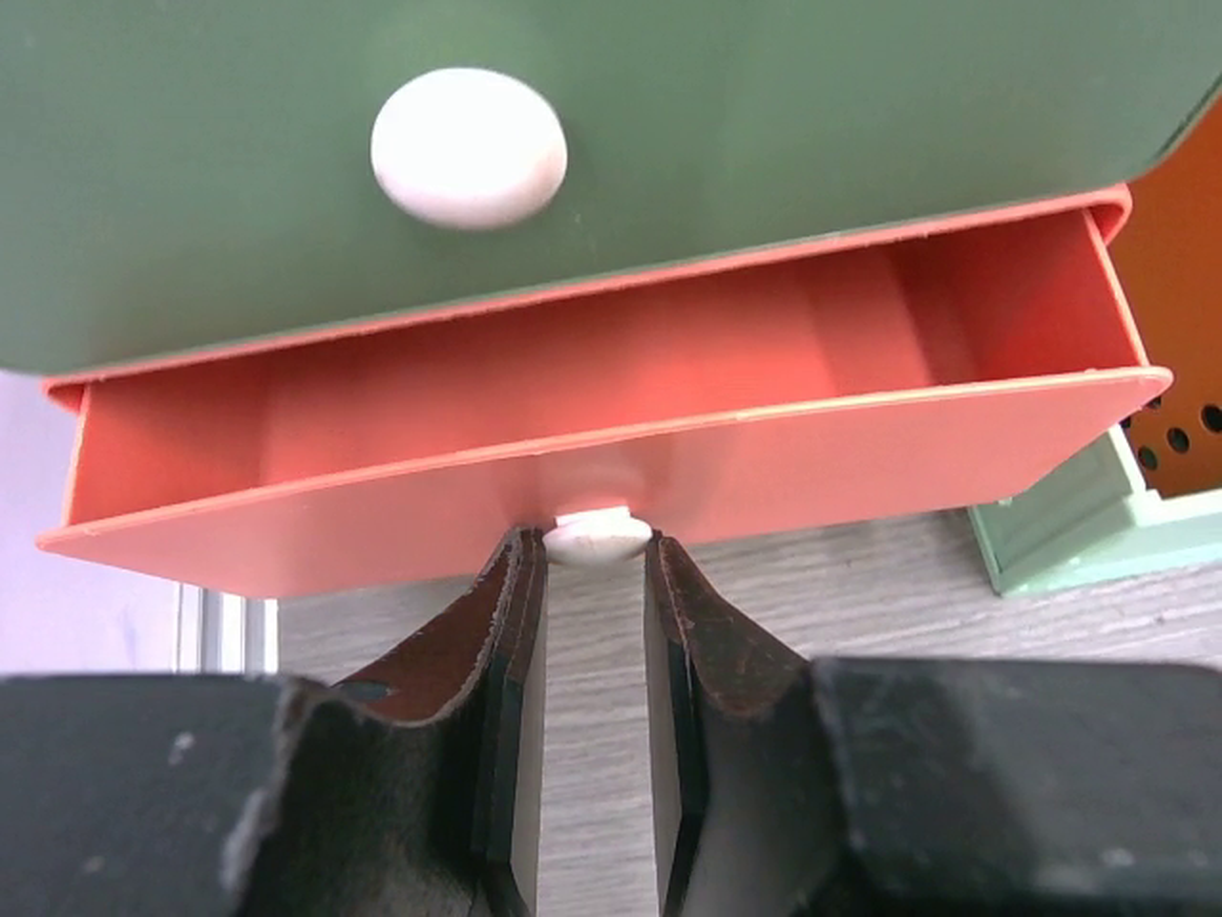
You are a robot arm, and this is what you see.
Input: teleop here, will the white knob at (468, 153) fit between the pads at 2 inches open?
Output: yep
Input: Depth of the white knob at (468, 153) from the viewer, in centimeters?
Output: about 8.1 centimeters
